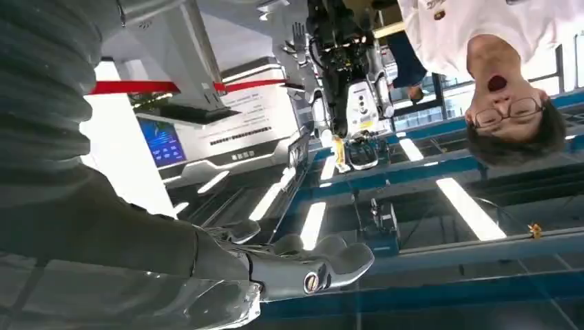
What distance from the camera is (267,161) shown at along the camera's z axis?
319.57 inches

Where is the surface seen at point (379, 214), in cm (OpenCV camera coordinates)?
(71.3, 39.0, 242.8)

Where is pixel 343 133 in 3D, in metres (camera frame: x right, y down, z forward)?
(0.377, -0.245, 2.183)

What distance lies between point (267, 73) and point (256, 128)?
1.468 metres

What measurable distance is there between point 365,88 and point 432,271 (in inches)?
64.66

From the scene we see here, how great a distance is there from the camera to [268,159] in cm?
809.3

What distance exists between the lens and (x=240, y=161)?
8264mm

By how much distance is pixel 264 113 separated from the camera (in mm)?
7729

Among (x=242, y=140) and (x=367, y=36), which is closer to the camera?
(x=367, y=36)

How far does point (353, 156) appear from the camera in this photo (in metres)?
2.364

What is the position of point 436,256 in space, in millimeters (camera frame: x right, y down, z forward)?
(1197, 739, 2454)

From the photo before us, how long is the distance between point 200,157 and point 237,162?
107.8cm

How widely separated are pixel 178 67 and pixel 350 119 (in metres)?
1.220

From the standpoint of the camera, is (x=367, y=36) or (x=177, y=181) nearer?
(x=367, y=36)

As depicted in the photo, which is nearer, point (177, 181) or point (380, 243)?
point (380, 243)

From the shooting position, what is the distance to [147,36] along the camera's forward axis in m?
1.333

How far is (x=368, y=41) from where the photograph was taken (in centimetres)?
221.6

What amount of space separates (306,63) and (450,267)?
201.6 cm

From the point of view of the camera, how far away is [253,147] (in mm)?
8075

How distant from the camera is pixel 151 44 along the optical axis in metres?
1.341

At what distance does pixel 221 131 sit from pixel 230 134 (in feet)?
0.855
